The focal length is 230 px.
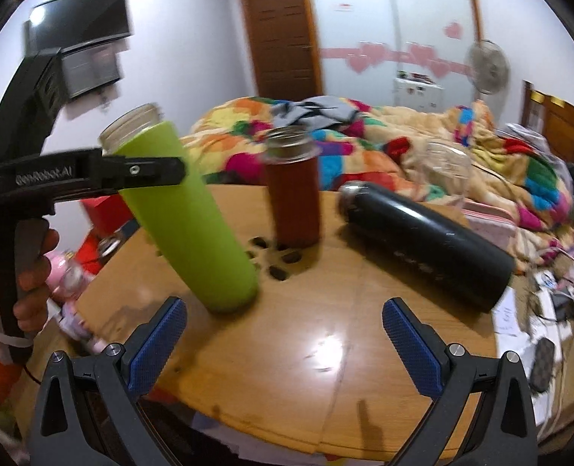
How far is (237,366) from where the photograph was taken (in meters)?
0.169

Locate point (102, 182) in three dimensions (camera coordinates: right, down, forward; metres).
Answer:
(-0.098, -0.027, 0.094)

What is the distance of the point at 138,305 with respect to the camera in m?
0.223

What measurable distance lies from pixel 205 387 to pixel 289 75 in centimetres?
292.0

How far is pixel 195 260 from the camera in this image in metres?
0.160

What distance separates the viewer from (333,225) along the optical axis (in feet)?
0.962

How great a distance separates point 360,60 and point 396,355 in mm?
2180

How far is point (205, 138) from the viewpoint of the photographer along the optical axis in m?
0.648

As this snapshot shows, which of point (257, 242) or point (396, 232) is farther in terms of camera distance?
point (257, 242)

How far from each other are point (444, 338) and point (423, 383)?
0.136 m

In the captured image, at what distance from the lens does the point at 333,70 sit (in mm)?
1682

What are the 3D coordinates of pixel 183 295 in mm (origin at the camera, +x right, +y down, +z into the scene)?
(-114, 68, 232)

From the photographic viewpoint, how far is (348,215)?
248mm

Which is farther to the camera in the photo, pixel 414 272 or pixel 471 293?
pixel 414 272

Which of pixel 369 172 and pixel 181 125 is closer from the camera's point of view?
pixel 369 172

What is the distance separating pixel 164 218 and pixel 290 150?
12.1 cm

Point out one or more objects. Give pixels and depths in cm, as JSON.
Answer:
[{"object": "cup", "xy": [190, 226], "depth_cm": 14.7}, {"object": "brown flask", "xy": [294, 196], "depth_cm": 22.3}, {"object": "black bottle", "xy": [428, 245], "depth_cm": 18.6}, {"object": "wooden table", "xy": [307, 343], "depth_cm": 18.0}]

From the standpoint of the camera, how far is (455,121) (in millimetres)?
683
